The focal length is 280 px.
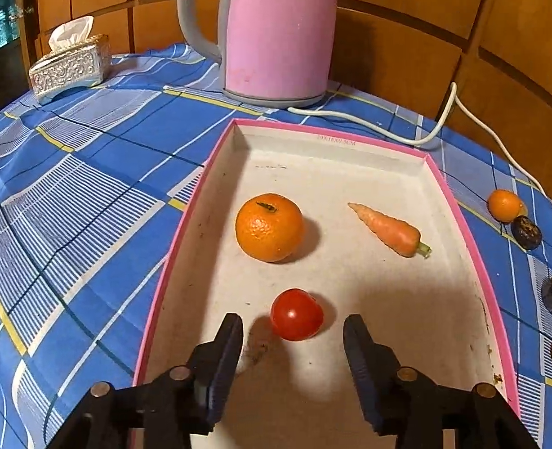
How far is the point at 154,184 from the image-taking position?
21.4cm

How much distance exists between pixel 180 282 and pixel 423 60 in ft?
1.516

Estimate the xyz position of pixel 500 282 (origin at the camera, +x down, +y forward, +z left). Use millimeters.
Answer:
(47, 183, -200)

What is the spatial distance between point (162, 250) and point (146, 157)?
12.1cm

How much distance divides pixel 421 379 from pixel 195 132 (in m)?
0.283

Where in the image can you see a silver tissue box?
[69,65]

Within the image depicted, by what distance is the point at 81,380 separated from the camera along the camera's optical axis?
0.342 ft

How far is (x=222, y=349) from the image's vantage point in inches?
3.43

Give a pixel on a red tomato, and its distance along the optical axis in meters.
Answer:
[296,314], 0.124 meters

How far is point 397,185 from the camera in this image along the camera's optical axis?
0.776 ft

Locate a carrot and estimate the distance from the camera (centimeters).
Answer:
(388, 229), 17.9 centimeters

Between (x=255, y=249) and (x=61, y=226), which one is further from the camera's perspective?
(x=61, y=226)

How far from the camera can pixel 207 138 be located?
266 millimetres

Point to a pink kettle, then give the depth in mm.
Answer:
[278,20], 242 mm

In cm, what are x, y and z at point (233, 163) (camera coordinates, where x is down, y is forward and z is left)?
(-5.0, 22.4, 3.5)

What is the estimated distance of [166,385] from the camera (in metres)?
0.067

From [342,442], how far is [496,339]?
10.8cm

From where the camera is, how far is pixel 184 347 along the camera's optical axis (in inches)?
4.88

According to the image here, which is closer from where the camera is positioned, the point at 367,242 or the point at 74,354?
the point at 74,354

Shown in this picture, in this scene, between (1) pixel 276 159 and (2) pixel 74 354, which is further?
(1) pixel 276 159

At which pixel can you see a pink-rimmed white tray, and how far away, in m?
(168,267), 0.127 m

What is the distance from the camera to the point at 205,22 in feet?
1.568
